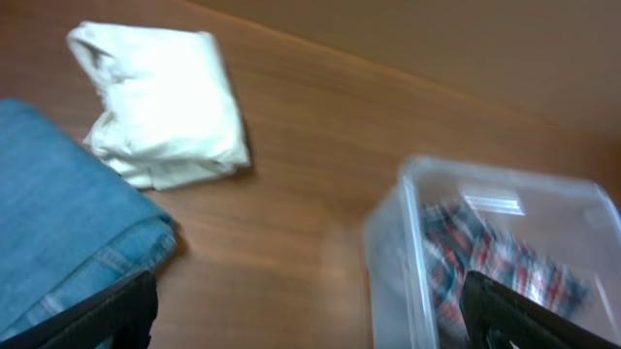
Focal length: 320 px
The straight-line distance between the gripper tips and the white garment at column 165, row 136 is 10.9 inches.
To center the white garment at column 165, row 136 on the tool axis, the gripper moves 5.8 inches left and 1.3 inches down.
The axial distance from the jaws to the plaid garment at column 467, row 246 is 8.1 inches.
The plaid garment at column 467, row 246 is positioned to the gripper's right.
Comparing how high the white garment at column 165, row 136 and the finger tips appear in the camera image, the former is higher.
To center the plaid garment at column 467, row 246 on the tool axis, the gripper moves 6.8 inches right and 5.9 inches down.
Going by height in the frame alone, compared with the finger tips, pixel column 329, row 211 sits higher.
